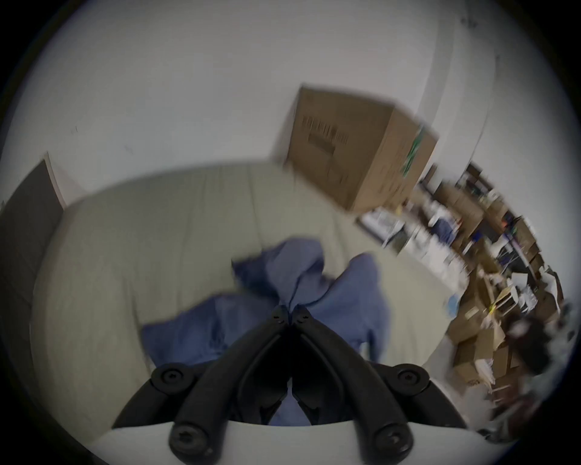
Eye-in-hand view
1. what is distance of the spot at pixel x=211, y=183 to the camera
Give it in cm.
66 centimeters
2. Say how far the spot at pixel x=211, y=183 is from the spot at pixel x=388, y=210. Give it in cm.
84 centimeters
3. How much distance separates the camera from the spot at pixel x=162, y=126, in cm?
55 centimeters
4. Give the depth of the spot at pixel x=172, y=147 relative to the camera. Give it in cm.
66 centimeters
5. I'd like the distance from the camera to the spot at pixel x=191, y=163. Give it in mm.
767 millimeters
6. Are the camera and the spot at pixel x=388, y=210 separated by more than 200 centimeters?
No
